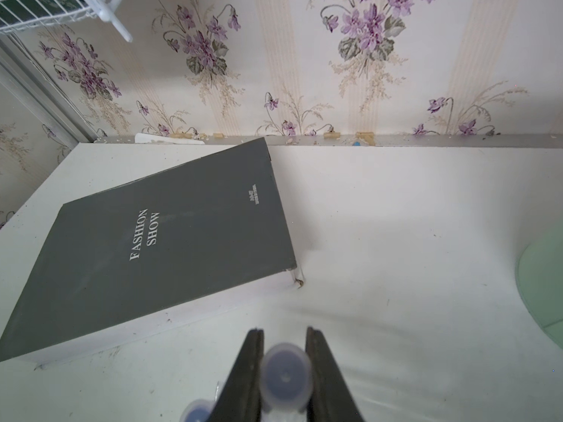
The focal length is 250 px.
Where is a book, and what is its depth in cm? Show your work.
Pixel: (158, 244)
Endpoints: (21, 293), (280, 198)
Size in the image = √((280 − 21)² + (293 − 198)²) = 276 px
Real size ≈ 26.9 cm
Distance = focal length × real size / size in the image = 250 × 26.9 / 276 = 24.4 cm
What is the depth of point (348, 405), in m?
0.063
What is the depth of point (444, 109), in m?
0.320
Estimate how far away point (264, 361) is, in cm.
7.4
